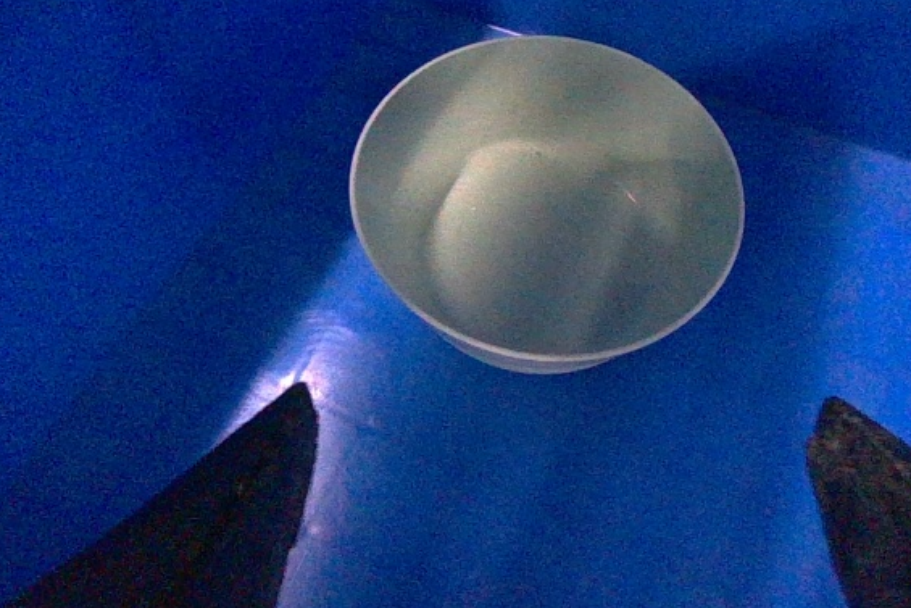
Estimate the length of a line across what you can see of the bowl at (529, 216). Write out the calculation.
Physical span ≈ 11.9 cm
Opposite edges: (426, 320), (669, 77)
Span in the image = √((669 − 426)² + (320 − 77)²) = 344 px
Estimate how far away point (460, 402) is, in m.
0.21
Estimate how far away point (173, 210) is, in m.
0.23
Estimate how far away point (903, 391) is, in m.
0.22
